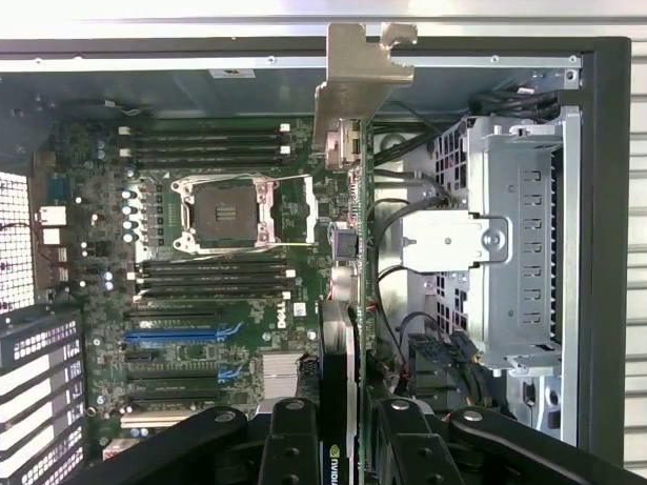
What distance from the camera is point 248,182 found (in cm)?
39.7

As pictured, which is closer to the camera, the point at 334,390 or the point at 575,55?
the point at 334,390

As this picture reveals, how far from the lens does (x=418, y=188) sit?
419 millimetres

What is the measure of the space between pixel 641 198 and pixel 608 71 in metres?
0.211

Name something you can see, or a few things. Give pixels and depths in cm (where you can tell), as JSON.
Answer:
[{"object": "silver drive cage", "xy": [519, 245], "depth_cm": 33.0}, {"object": "CPU socket", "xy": [221, 213], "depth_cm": 39.7}, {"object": "gpu", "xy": [350, 307]}]

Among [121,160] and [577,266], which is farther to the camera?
[121,160]

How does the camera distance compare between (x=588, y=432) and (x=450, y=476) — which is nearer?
(x=450, y=476)

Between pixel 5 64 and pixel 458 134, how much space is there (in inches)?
12.56

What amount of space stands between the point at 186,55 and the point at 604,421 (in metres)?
0.350

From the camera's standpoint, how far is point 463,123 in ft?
1.098

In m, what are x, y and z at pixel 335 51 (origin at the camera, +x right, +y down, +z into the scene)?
(0.003, -0.053, 0.116)

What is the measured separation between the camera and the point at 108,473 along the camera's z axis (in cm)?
7.6

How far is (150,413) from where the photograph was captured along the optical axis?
1.305 feet

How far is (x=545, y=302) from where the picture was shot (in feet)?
1.087

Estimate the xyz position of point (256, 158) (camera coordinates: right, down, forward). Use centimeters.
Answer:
(-6.4, -8.0, 39.6)

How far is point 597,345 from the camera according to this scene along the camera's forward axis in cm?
26.3

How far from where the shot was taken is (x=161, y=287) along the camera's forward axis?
39.7cm

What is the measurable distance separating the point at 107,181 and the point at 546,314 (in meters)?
0.408
